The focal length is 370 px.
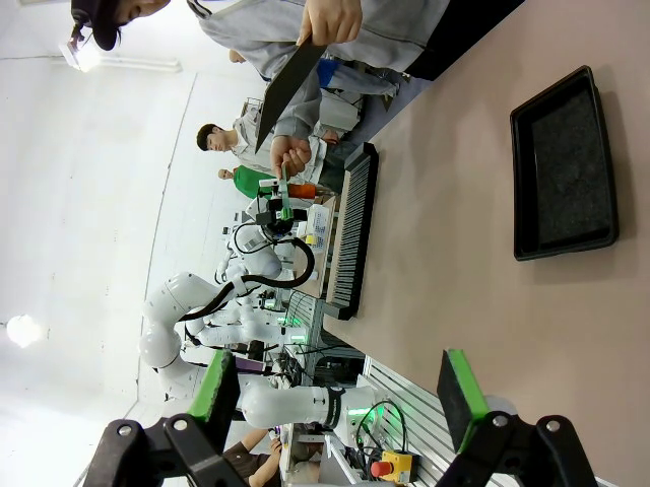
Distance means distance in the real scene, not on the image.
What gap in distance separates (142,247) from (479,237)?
558.5 centimetres

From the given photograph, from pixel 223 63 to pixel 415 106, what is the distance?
5.625 meters

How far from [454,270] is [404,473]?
1.697ft

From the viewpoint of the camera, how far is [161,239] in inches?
208.34

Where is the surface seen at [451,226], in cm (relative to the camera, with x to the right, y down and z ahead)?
(20.0, -4.1, 56.5)

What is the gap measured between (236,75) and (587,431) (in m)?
6.523

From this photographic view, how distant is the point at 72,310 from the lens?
181.91 inches

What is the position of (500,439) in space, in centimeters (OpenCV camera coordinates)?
(4.9, 5.3, 8.6)

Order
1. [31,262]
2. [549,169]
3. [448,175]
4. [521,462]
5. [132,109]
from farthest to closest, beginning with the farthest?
[132,109]
[31,262]
[448,175]
[549,169]
[521,462]

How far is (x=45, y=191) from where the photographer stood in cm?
431.9

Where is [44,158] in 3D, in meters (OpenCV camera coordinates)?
(-4.353, -1.439, 4.289)

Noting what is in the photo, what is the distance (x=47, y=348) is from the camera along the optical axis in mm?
4398

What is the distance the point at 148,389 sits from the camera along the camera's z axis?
509.5cm

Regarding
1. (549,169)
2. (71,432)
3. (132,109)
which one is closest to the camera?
(549,169)

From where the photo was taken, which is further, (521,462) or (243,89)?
(243,89)

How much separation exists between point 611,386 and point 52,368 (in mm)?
6472

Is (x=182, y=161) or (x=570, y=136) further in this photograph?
(x=182, y=161)

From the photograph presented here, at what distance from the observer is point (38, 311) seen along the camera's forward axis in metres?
4.328

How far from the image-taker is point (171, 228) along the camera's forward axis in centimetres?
534.7

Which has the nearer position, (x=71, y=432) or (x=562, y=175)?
(x=562, y=175)

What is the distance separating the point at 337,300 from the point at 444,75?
65.1cm

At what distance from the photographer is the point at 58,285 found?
4502 millimetres

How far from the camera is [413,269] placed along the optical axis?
0.673 m
